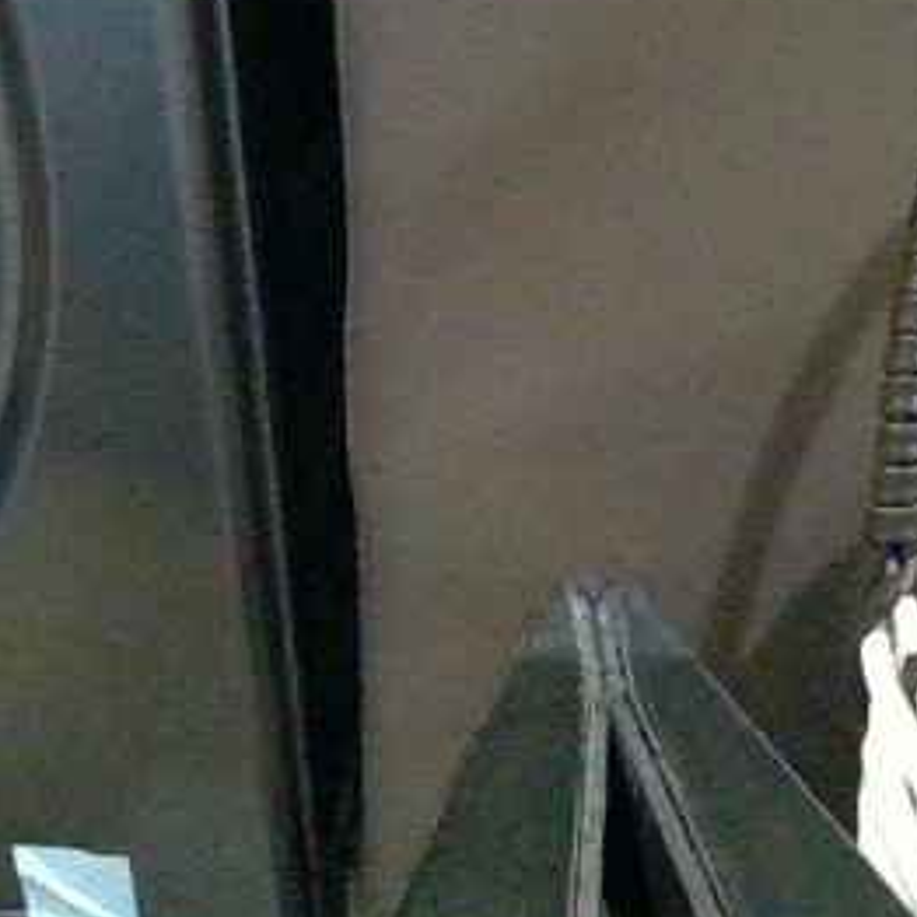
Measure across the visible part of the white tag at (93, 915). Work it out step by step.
True span ≈ 4.1 cm
Opposite edges: (29, 915), (138, 915)
Apparent span = 138 − 29 = 109 px
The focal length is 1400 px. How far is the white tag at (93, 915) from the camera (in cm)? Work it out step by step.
Distance = focal length × true span / apparent span = 1400 × 4.1 / 109 = 52.7 cm
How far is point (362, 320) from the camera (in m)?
0.393
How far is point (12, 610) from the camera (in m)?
0.428
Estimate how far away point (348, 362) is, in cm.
40.3
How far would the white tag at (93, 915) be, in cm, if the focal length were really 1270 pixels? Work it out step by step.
Distance = focal length × true span / apparent span = 1270 × 4.1 / 109 = 47.8 cm
